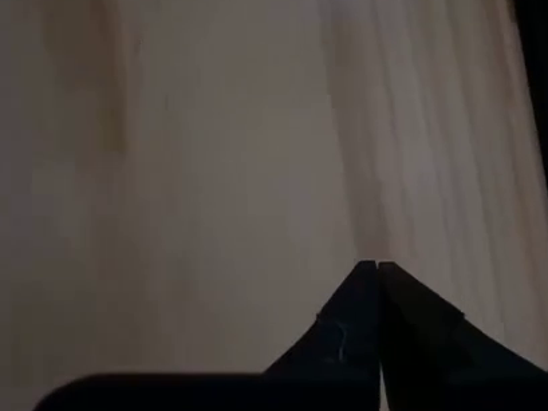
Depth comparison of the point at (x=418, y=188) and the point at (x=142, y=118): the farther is the point at (x=418, y=188).
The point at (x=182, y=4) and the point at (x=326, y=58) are 0.081 m apart.
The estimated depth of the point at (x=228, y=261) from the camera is 0.187 m.
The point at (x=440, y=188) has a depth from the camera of 0.282 m.
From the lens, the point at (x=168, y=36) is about 0.185 m away.
